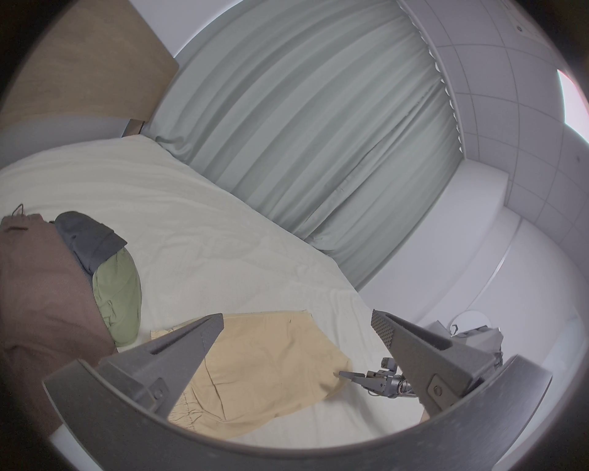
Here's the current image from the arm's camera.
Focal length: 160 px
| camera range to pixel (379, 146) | 1130 mm |
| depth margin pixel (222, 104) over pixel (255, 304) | 339 mm |
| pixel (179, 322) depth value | 221 mm |
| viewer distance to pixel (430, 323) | 1558 mm |
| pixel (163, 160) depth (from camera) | 614 mm |
